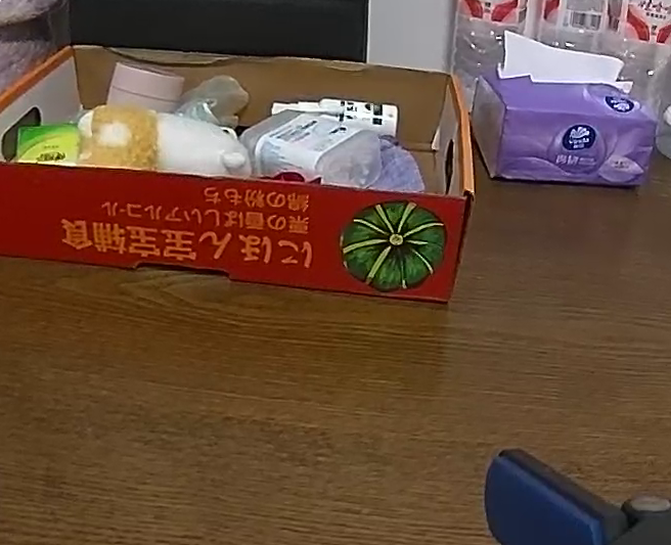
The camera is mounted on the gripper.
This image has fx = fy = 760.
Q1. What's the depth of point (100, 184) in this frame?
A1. 42.3 cm

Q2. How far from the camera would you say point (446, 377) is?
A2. 39.6 cm

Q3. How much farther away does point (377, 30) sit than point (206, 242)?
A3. 27.4 cm

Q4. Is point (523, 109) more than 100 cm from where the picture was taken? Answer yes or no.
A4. No

